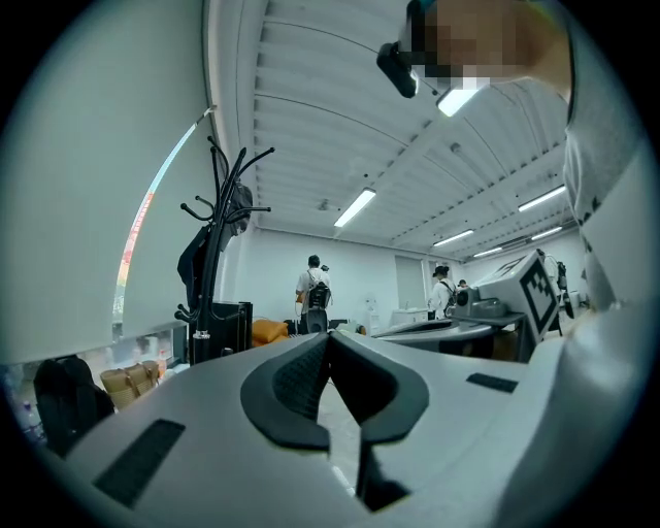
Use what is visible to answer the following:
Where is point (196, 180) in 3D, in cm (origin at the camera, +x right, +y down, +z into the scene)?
(-116.1, -70.5, 104.4)

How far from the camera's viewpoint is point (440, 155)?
160.1cm

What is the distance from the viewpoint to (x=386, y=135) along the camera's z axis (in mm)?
1473

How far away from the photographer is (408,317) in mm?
3710

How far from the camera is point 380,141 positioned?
156.7 cm

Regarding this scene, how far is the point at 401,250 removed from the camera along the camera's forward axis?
4.67 metres

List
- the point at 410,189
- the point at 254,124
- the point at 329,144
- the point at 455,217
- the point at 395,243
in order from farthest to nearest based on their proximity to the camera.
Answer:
the point at 395,243 → the point at 455,217 → the point at 410,189 → the point at 329,144 → the point at 254,124

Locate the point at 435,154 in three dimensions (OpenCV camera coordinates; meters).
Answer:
(1.452, -1.433, 1.601)

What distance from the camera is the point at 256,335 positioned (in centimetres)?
160.8

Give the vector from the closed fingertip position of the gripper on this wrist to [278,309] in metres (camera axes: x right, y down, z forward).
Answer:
(-1.060, 1.017, 3.083)

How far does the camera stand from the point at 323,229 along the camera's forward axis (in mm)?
3904

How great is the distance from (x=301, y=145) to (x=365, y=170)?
3.162 feet

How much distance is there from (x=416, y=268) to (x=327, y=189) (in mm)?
3979

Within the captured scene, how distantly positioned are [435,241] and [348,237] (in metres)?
2.78

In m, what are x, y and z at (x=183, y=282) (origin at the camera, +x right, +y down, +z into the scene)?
(-0.461, 0.069, 0.388)

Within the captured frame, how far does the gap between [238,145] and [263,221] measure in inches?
86.29

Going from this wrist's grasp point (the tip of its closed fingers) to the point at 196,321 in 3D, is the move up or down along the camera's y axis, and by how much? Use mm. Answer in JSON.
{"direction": "down", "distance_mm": 134}

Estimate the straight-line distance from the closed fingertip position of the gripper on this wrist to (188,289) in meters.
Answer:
0.50

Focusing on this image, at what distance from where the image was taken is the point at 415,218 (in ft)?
10.71

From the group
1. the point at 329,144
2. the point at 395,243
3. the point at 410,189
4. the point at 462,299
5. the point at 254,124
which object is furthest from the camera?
the point at 395,243

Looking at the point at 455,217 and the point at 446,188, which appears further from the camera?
the point at 455,217

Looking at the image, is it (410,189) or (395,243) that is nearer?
(410,189)

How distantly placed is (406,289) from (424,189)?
3.04m

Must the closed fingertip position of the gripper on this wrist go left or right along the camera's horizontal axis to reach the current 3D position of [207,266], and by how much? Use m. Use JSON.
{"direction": "left", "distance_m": 0.389}

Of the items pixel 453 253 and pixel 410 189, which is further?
pixel 453 253

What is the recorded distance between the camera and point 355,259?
162.78 inches

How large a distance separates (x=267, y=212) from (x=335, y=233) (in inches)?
67.66
